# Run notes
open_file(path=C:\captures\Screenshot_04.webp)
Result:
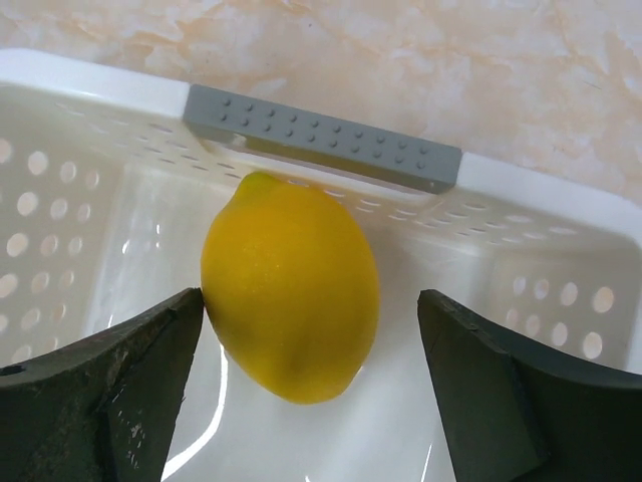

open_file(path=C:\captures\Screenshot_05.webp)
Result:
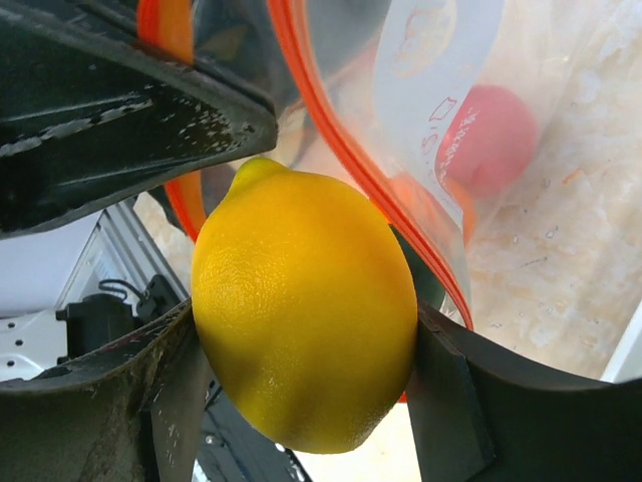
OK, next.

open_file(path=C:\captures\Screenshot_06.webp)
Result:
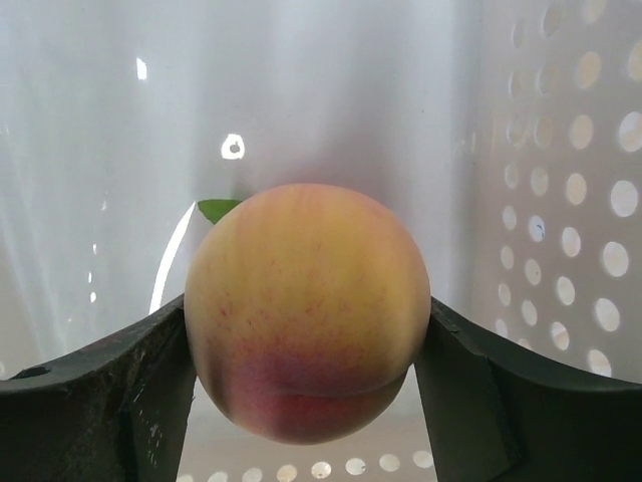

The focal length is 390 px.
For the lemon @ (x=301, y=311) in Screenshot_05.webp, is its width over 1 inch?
Yes.
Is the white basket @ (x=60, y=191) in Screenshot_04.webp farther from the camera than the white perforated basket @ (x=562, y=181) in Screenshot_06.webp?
Yes.
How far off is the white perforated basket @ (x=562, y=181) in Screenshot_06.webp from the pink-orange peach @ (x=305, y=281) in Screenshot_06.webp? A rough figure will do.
Approx. 3 inches.
